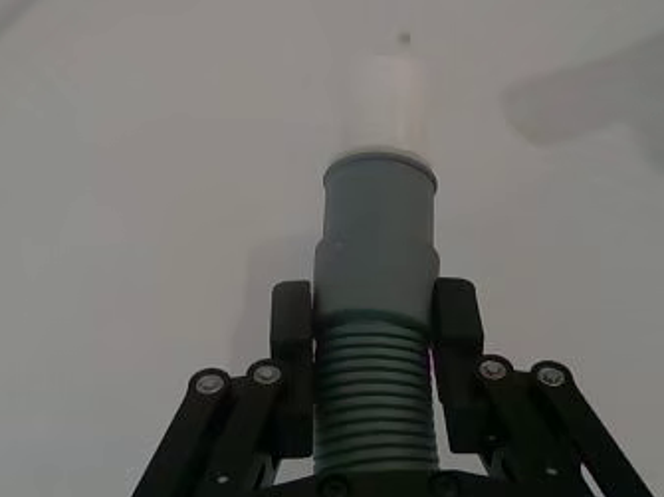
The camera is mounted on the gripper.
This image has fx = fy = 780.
The distance from the camera to point column 403, row 353 is 0.157 m.
The depth of point column 393, row 420 is 0.152 m.
The estimated depth of point column 44, row 397 from the camera is 0.254 m.
The image puts point column 189, row 62 at a depth of 0.308 m.
Checking point column 520, row 208 against point column 357, row 367, the one with less depth is point column 357, row 367.
Going straight from point column 189, row 62 to point column 393, row 420 covers 0.201 m.
The depth of point column 193, row 339 is 0.254 m.
